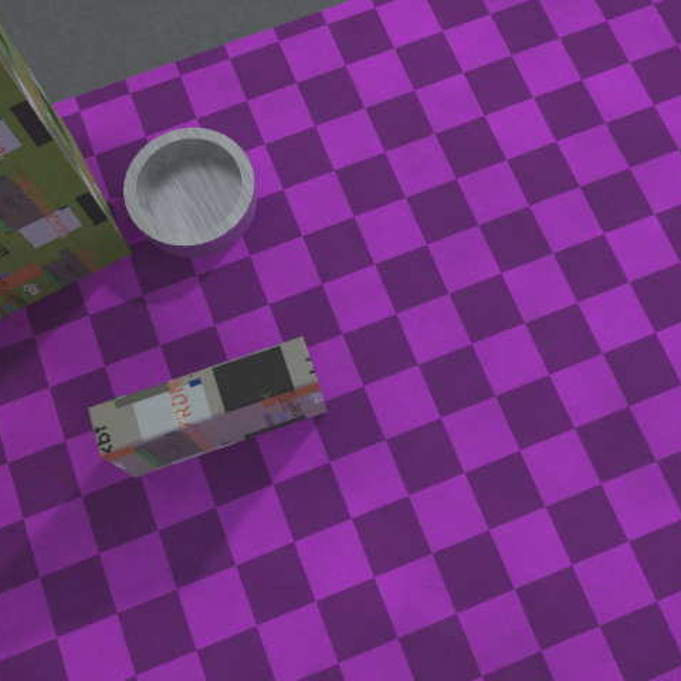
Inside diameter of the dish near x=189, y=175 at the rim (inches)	1.6 in
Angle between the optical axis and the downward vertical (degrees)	18°
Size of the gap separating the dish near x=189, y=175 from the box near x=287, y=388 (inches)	2.3 in
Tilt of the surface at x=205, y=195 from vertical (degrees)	90°
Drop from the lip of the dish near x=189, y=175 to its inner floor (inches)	0.5 in
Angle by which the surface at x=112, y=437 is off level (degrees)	0°
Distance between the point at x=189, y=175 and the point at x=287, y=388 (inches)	4.6 in
